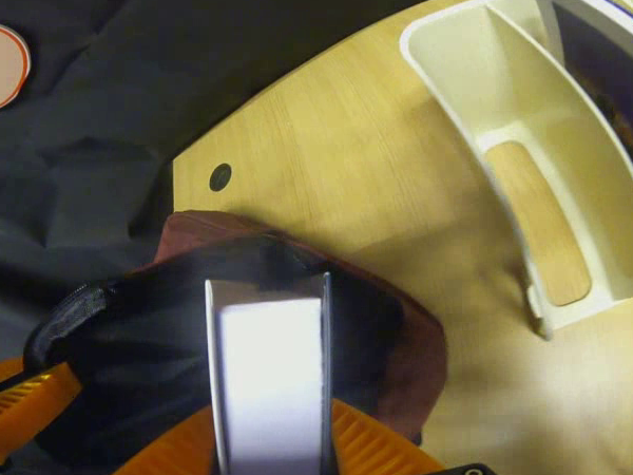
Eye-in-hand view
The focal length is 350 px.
Input: What's the distance from my viewpoint to the spot at (x=203, y=49) (mm)?
Output: 375
Input: From where the camera is, is the book at (x=271, y=372) the more distant one compared to the bookshelf at (x=534, y=138)? (Y/N)
Output: N
Input: How far is the spot at (x=111, y=62) from where the picture was taken (mm)?
Output: 335
Input: From the camera's point of view, is the spot at (x=418, y=291) more than 200 mm away? (Y/N)
Output: Y
Input: depth of the spot at (x=304, y=58)
Give it in mm.
Output: 471
Input: Which lies at a shorter distance from the camera: the spot at (x=120, y=98) or the spot at (x=523, y=304)?
Output: spot at (x=523, y=304)
